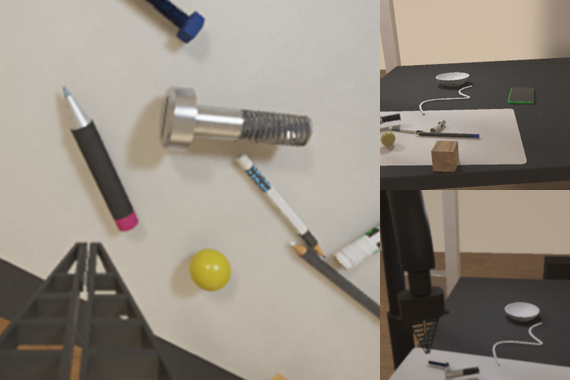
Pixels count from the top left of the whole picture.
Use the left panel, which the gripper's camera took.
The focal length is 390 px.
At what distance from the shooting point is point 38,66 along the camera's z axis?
0.723ft

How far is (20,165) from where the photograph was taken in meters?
0.242

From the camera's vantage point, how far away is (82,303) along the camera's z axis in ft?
0.963

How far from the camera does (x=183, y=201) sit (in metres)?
0.276

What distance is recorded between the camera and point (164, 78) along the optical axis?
0.789ft

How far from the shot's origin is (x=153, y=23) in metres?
0.226

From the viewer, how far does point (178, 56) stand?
9.34 inches

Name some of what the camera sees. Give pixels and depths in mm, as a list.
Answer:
- ball [209, 269]: 271 mm
- pencil [278, 202]: 283 mm
- marker [100, 165]: 238 mm
- bolt [226, 123]: 231 mm
- battery [372, 242]: 304 mm
